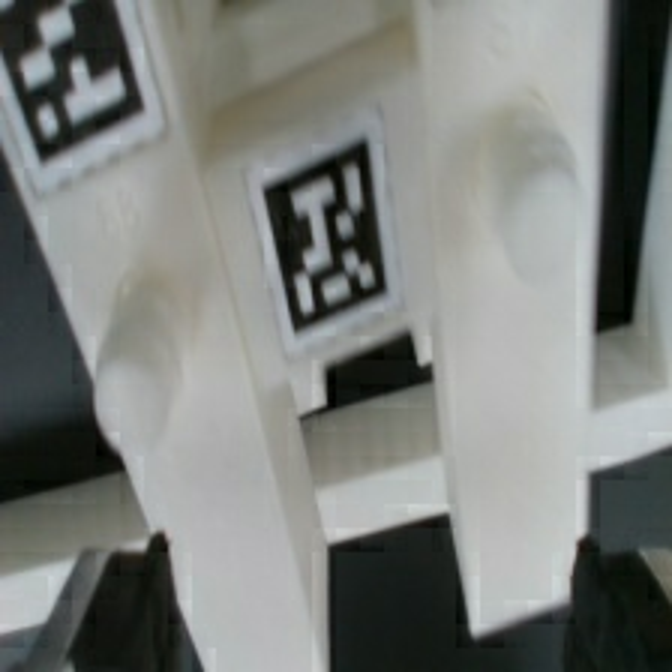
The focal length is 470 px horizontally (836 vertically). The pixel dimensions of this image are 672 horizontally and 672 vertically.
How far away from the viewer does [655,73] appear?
0.186 metres

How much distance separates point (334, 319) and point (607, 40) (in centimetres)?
14.7

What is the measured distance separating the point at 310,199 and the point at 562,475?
2.74 inches

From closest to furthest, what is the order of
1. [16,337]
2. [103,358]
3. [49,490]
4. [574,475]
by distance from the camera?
[103,358], [574,475], [16,337], [49,490]

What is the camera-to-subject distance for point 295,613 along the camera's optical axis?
122 mm

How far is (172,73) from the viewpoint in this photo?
0.081 meters

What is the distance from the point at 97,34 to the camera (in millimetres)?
78

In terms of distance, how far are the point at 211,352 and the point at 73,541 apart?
0.160 m

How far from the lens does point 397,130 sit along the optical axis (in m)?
0.085

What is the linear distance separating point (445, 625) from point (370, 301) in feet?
0.746

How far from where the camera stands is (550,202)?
73 millimetres

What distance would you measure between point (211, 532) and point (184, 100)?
57 mm

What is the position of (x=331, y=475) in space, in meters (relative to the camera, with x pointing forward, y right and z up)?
(0.213, -0.004, -0.037)

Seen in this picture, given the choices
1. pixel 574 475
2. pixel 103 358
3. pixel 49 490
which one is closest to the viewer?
pixel 103 358

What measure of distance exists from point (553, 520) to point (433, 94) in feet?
0.225

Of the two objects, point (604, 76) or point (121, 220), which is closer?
point (121, 220)

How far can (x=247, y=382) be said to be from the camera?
9.9cm

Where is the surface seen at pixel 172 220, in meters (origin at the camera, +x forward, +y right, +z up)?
(0.088, -0.031, 0.011)

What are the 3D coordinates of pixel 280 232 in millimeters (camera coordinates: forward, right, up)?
(90, -12, 11)

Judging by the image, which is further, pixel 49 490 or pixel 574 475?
pixel 49 490

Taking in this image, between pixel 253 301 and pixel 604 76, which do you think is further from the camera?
pixel 604 76

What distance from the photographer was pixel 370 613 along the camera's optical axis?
0.926ft

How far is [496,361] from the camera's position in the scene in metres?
0.101
